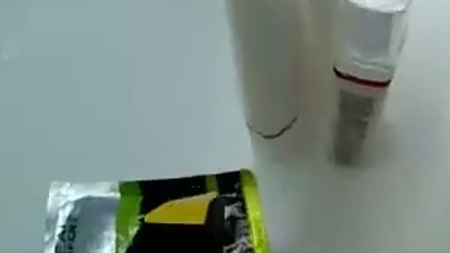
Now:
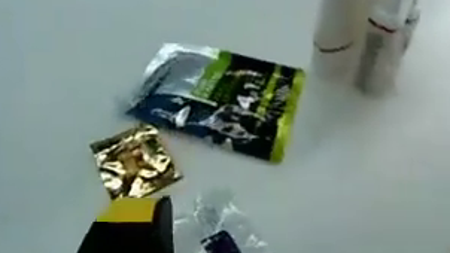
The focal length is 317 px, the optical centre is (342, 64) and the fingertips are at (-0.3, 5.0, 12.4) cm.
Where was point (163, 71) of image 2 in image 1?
[65, 249]
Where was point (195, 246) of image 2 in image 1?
out of view
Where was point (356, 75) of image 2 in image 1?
[332, 148]
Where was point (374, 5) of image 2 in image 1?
[338, 41]
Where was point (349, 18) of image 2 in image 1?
[294, 67]
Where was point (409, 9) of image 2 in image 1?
[401, 35]
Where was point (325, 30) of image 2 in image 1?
[259, 109]
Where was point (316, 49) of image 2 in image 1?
[256, 135]
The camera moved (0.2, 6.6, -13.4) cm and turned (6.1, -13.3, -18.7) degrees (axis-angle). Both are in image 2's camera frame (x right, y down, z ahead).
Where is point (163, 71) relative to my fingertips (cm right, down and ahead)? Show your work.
Match in image 1: (65, 249)
Lens distortion: too large to triangulate
Depth ~ 27.8 cm
Right of the camera ~ -17.8 cm
Down from the camera ~ 0.7 cm
Offset = (right, down, depth) - fingertips = (-17.8, 0.7, 27.8) - (-0.3, 5.0, 12.4) = (-17.5, -4.3, 15.4) cm
Between the fingers? no
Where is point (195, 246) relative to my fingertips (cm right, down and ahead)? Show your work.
Match in image 1: out of view, so can't triangulate
Depth ~ 16.7 cm
Right of the camera ~ -9.7 cm
Down from the camera ~ 12.0 cm
Offset = (right, down, depth) - fingertips = (-9.7, 12.0, 16.7) - (-0.3, 5.0, 12.4) = (-9.4, 7.0, 4.3) cm
Between the fingers? no
